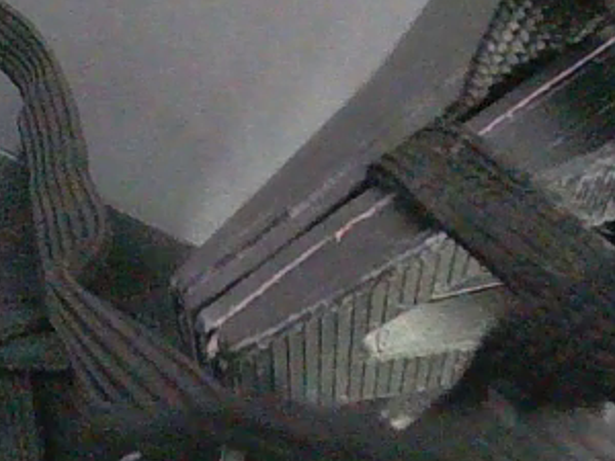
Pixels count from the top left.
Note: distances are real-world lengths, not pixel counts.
(1) Find the distance between the spot at <427, 87> and the spot at <339, 291>.
Solution: 1.0 in
(2) How far off is the spot at <394, 29> from whoever took this picture?
Solution: 10.2 in
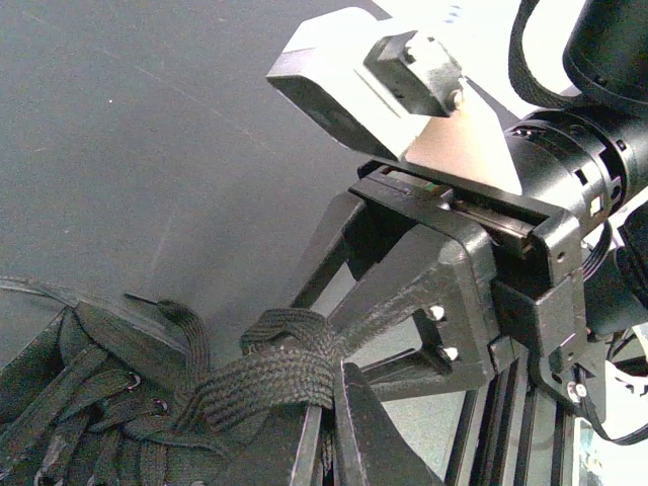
(3) Find the distance between the spot at <112, 59> and the spot at <82, 298>.
Solution: 7.7 in
(4) How far off is the spot at <157, 250> from whoever took this picture?
Solution: 8.9 in
